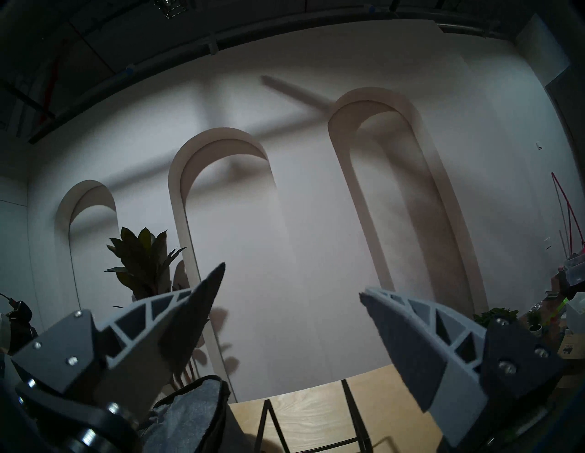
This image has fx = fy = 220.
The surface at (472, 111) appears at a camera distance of 1.64 m.
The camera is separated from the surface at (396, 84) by 1.70 m.
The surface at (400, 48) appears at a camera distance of 1.75 m.
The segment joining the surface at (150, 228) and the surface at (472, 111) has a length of 2.83 m.
